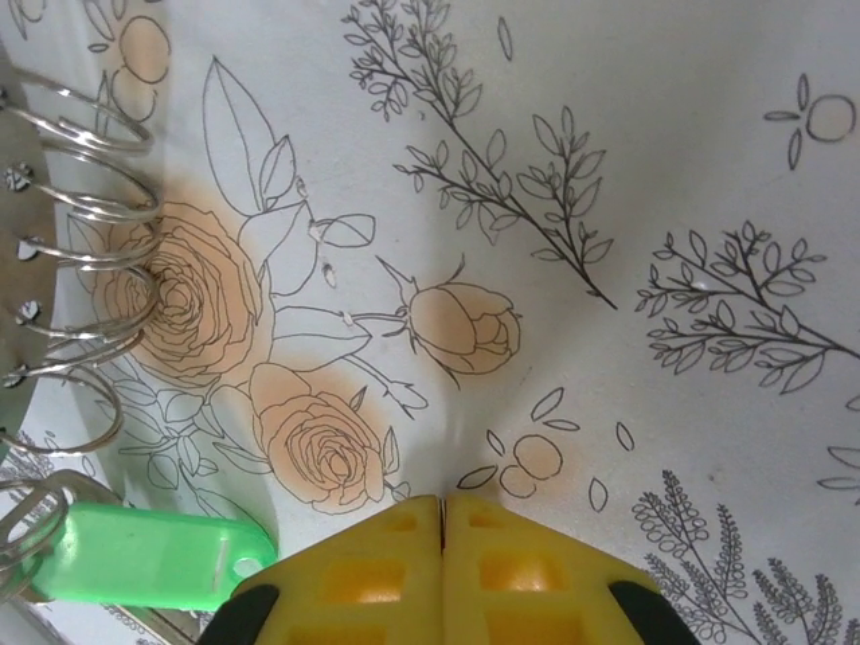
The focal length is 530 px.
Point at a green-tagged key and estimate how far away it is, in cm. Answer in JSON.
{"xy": [145, 552], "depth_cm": 10.9}
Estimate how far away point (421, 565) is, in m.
0.067
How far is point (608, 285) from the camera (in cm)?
8.0
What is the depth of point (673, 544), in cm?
8.9
